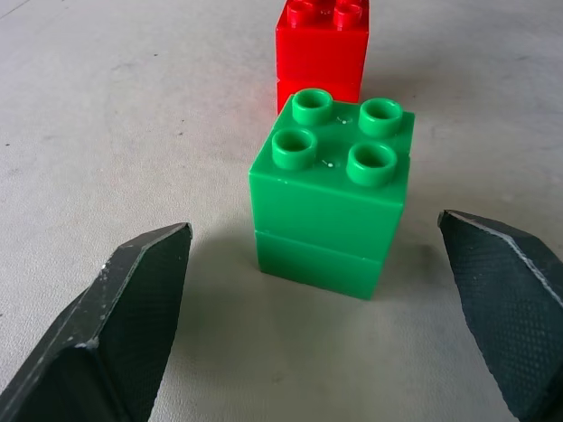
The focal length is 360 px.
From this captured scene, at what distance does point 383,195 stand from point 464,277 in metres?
0.035

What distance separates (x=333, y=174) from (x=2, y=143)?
0.450 ft

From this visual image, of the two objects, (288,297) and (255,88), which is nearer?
(288,297)

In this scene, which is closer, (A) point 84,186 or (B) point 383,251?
(B) point 383,251

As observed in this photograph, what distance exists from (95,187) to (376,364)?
102 mm

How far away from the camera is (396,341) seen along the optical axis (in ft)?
0.277

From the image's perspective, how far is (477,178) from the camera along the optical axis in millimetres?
116

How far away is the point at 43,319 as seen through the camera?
0.090 m

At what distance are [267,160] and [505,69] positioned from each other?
14.8 cm

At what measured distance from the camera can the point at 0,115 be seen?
0.492ft

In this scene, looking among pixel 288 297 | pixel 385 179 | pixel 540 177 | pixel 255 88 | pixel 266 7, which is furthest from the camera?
pixel 266 7

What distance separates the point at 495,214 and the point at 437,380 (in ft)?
0.181

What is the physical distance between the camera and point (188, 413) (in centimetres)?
7.4

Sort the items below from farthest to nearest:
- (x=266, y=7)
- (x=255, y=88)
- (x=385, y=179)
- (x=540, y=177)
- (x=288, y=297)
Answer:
(x=266, y=7)
(x=255, y=88)
(x=540, y=177)
(x=288, y=297)
(x=385, y=179)

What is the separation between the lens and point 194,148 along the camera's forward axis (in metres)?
0.131

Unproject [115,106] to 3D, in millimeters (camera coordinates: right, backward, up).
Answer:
(-71, -151, 45)

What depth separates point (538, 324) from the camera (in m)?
0.061

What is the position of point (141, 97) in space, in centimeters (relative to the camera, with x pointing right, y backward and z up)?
(-6.1, -15.5, 5.0)

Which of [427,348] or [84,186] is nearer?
[427,348]

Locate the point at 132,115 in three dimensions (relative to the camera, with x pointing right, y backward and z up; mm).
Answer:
(-61, -146, 40)

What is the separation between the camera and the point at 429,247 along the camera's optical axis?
100mm

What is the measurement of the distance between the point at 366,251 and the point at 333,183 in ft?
0.059

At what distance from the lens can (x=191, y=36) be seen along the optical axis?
0.632 feet
